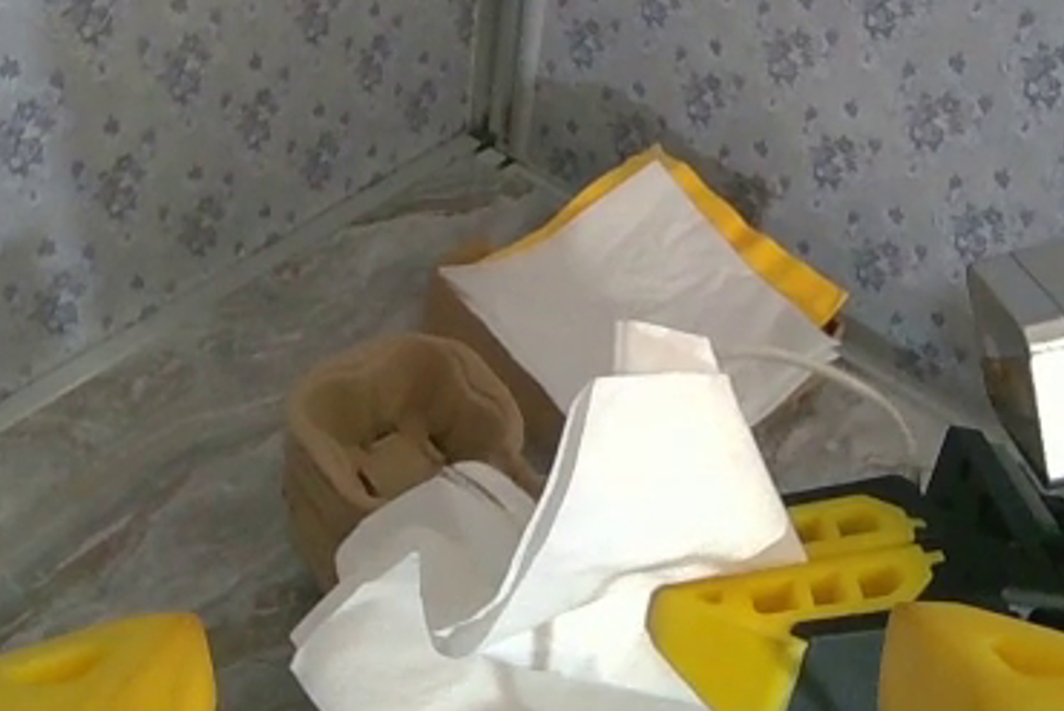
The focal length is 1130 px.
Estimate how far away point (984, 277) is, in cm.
25.2
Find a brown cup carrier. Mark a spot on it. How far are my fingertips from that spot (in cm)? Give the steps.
Where the fingertips would meet: pixel (541, 671), depth ≈ 9.3 cm
Brown cup carrier: pixel (392, 410), depth ≈ 59.8 cm
Forward = object depth − fingertip depth = 59.8 − 9.3 = 50.5 cm
Right of the fingertips ≈ -7.2 cm
Down from the fingertips ≈ 5.1 cm
Distance = √(forward² + right² + down²) = √(50.5² + (-7.2)² + 5.1²) = 51.3 cm
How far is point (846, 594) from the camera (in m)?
0.249
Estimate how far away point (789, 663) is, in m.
0.241
